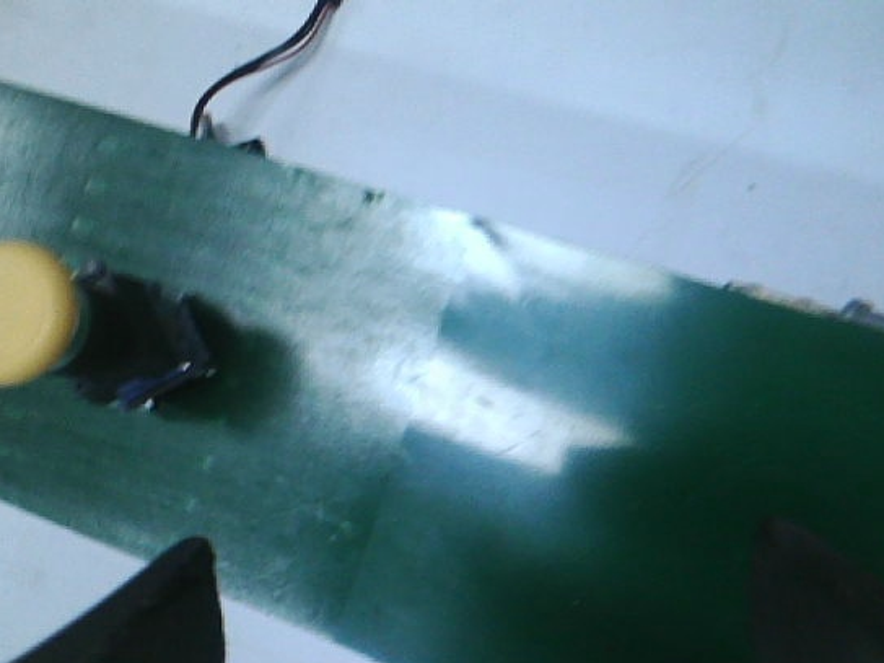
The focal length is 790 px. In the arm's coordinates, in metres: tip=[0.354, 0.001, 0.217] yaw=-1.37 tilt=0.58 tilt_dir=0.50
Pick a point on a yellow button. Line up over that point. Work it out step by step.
Yellow button: pixel (20, 302)
Spot straight below the gripper: (572, 555)
Gap right in the image ≈ -0.122 m
Gap up in the image ≈ 0.067 m
Image right, in the arm's axes = (cos(yaw), sin(yaw)) = (cos(-1.37), sin(-1.37)) = (0.199, -0.980)
Image up, in the arm's axes = (-sin(yaw), cos(yaw)) = (0.980, 0.199)
Move = gap right × image right + gap up × image up = -0.122 × (0.199, -0.980) + 0.067 × (0.980, 0.199) = (0.041, 0.133) m
New position = tip + move = (0.354, 0.001) + (0.041, 0.133) = (0.395, 0.134) m
Distance to move = √(0.041² + 0.133²) = 0.139 m
Lined up already (within 0.02 m)? 0.139 ≥ 0.02, so no
